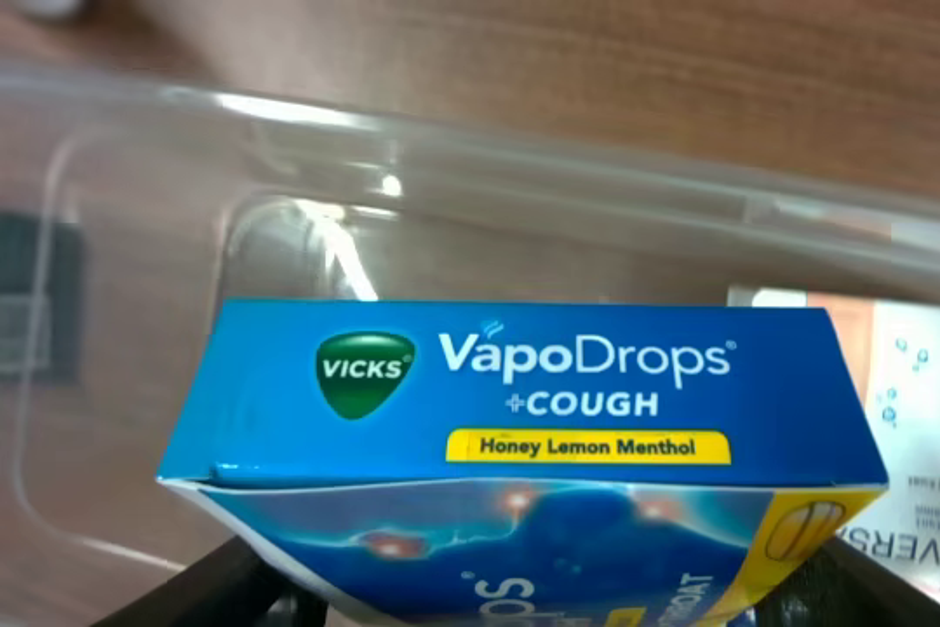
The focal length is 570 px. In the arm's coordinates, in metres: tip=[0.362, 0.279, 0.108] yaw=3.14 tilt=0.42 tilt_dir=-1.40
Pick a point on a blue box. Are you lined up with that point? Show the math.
Blue box: pixel (484, 462)
Where the gripper would land: (550, 518)
Offset right in the picture ≈ -0.003 m
Offset up in the picture ≈ 0.021 m
Picture right, in the arm's axes = (cos(yaw), sin(yaw)) = (cos(3.14), sin(3.14)) = (-1.000, 0.002)
Picture up, in the arm's axes = (-sin(yaw), cos(yaw)) = (-0.002, -1.000)
Move = offset right × picture right + offset up × picture up = -0.003 × (-1.000, 0.002) + 0.021 × (-0.002, -1.000) = (0.003, -0.021) m
New position = tip + move = (0.362, 0.279) + (0.003, -0.021) = (0.365, 0.258) m
Distance to move = √(0.003² + (-0.021)²) = 0.021 m
Lined up (within 0.02 m)? 0.021 ≥ 0.02, so no
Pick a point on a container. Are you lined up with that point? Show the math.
Container: pixel (195, 197)
Where the gripper would land: (550, 518)
Offset right in the picture ≈ -0.155 m
Offset up in the picture ≈ 0.078 m
Picture right, in the arm's axes = (cos(yaw), sin(yaw)) = (cos(3.14), sin(3.14)) = (-1.000, 0.002)
Picture up, in the arm's axes = (-sin(yaw), cos(yaw)) = (-0.002, -1.000)
Move = offset right × picture right + offset up × picture up = -0.155 × (-1.000, 0.002) + 0.078 × (-0.002, -1.000) = (0.155, -0.078) m
New position = tip + move = (0.362, 0.279) + (0.155, -0.078) = (0.517, 0.201) m
Distance to move = √(0.155² + (-0.078)²) = 0.174 m
Lined up (within 0.02 m)? 0.174 ≥ 0.02, so no
